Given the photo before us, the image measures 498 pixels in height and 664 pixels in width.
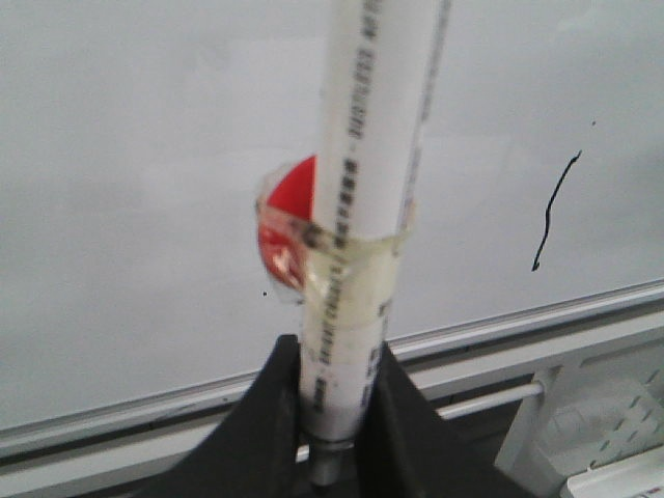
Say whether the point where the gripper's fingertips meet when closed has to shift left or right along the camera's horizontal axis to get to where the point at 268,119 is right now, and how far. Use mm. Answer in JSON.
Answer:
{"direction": "left", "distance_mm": 25}

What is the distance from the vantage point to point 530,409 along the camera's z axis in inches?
17.74

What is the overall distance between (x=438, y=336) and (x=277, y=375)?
10.02 inches

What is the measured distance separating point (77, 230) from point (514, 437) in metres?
0.434

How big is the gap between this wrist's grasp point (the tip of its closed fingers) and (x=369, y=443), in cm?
2.8

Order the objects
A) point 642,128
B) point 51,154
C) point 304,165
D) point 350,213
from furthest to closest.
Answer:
point 642,128, point 51,154, point 304,165, point 350,213

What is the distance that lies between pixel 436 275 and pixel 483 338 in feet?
0.250

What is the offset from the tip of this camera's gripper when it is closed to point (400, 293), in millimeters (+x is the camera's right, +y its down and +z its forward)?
(40, 4, 178)

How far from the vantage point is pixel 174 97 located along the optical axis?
18.8 cm

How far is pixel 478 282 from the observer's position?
312mm

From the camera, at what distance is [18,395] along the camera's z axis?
250mm

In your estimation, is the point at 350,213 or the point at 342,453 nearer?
the point at 350,213

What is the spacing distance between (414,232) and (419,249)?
14mm

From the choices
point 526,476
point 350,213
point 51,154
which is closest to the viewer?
point 350,213

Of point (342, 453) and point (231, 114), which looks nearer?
point (342, 453)

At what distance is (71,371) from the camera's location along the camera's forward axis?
0.823 feet

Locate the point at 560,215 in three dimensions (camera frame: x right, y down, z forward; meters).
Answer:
(0.132, -0.008, 0.297)

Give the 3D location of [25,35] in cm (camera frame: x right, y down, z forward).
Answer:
(-9.7, -6.1, 16.3)

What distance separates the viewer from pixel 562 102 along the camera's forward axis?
0.814 ft

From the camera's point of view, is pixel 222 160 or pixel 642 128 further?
pixel 642 128

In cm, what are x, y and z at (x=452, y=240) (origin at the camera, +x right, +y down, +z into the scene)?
(6.6, 0.7, 28.2)

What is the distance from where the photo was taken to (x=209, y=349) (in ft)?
0.890

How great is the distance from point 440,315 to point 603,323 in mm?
175

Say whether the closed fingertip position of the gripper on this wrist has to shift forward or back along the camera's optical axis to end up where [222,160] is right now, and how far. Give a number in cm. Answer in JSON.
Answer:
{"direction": "forward", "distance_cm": 9.3}

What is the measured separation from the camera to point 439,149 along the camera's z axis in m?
0.241

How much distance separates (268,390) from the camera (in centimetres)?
8.7
